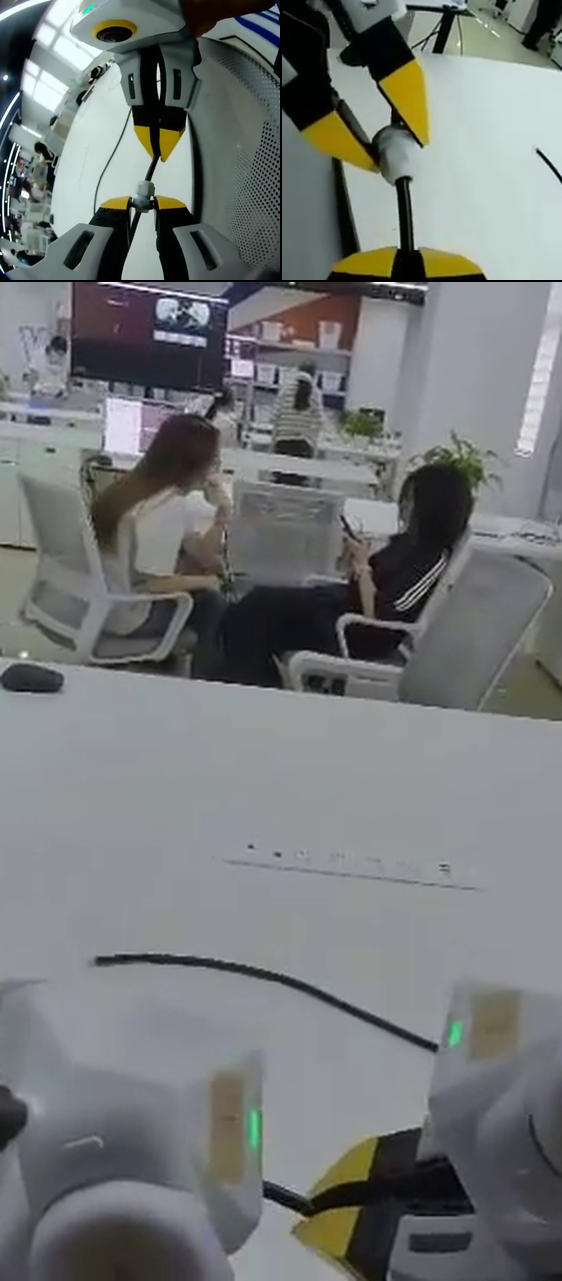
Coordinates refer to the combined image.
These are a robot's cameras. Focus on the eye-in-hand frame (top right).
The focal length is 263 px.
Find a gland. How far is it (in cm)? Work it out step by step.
Position in the image: (395, 153)
Endpoints: (379, 157), (420, 148)
Span in pixels = sqrt((420 - 379)^2 + (157 - 148)^2) = 42 px
Actual span ≈ 2.1 cm
Depth = focal length * actual span / span in pixels = 263 * 2.1 / 42 = 13.2 cm
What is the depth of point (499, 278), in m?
0.28
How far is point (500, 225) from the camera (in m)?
0.34
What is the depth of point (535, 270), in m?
0.29
